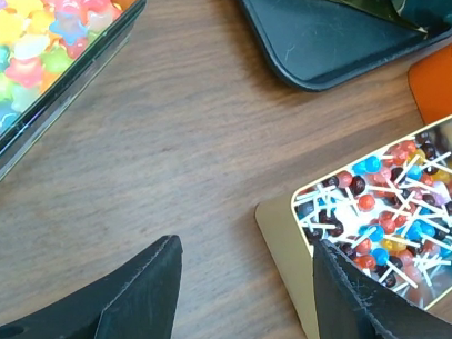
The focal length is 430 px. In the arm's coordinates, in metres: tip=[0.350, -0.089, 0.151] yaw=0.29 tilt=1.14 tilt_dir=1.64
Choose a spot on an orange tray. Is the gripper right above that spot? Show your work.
Orange tray: pixel (439, 80)
Going straight down, the gripper lands at: (157, 263)
Error right in the image ≈ 0.230 m
Error up in the image ≈ 0.161 m
Image right, in the arm's axes = (cos(yaw), sin(yaw)) = (cos(0.29), sin(0.29)) = (0.958, 0.286)
Image up, in the arm's axes = (-sin(yaw), cos(yaw)) = (-0.286, 0.958)
Move = error right · image right + error up · image up = 0.230 · (0.958, 0.286) + 0.161 · (-0.286, 0.958) = (0.174, 0.220) m
Goal = tip + move = (0.350, -0.089) + (0.174, 0.220) = (0.524, 0.131) m
Distance to move = √(0.174² + 0.220²) = 0.280 m
Lined up (within 0.02 m)? 0.280 ≥ 0.02, so no
